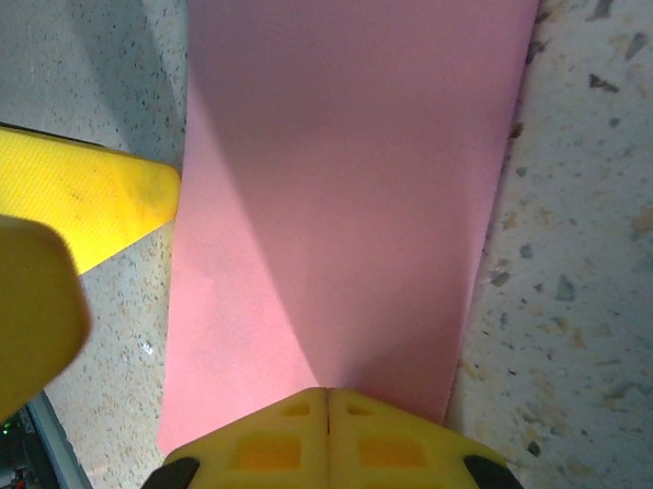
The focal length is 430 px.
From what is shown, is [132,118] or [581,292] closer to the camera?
[581,292]

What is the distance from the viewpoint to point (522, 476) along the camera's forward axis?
6.8 cm

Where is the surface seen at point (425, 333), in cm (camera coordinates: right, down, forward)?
(1.8, 1.6, 7.9)

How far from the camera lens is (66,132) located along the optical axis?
24.8cm

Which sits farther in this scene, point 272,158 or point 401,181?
point 272,158

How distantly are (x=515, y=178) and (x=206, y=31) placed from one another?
105 millimetres

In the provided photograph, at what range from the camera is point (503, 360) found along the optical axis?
6.9 cm

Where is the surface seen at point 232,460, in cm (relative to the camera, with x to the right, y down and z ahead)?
(-1.4, 3.3, 6.4)

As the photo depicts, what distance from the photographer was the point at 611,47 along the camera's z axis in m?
0.06

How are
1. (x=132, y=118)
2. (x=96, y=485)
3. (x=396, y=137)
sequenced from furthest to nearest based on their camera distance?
(x=96, y=485) → (x=132, y=118) → (x=396, y=137)

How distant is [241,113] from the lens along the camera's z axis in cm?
11.6

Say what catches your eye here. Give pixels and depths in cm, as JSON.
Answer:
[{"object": "salmon-pink strip", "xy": [344, 171], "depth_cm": 9.1}]

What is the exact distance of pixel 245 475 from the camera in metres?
0.06

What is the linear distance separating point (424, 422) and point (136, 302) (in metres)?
0.15

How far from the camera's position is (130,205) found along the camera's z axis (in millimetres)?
131

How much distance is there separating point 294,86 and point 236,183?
32mm

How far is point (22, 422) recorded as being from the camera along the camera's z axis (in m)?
0.36

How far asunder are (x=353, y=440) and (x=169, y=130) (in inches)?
4.95
